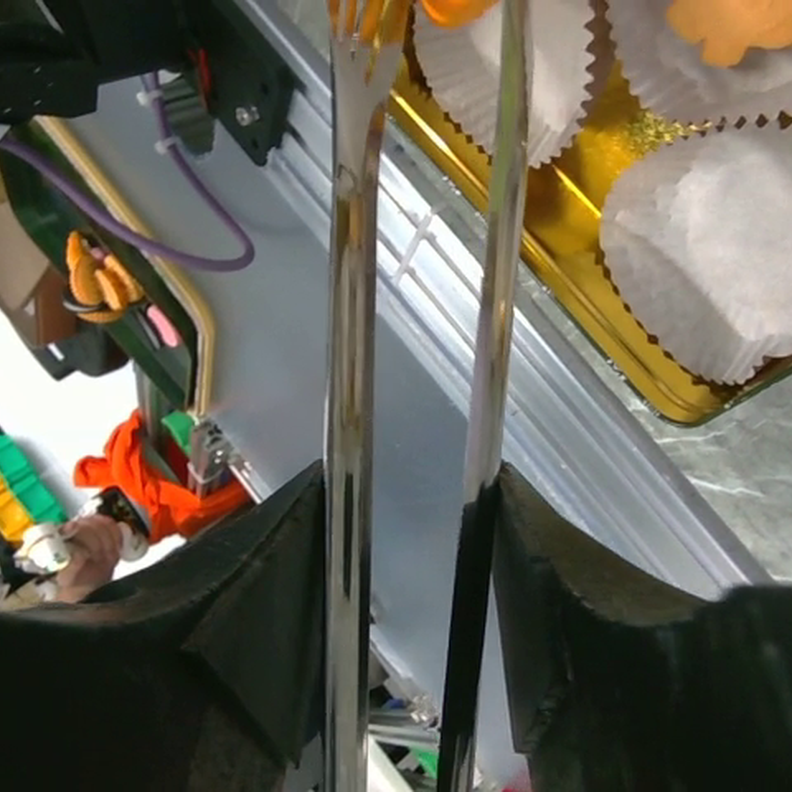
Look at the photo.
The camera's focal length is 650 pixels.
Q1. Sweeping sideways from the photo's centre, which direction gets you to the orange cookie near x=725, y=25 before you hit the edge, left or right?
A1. Right

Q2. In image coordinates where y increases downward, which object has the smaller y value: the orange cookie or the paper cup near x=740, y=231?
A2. The orange cookie

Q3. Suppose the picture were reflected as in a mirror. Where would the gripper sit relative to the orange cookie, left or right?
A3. Right

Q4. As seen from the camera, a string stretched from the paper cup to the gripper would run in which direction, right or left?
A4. Left

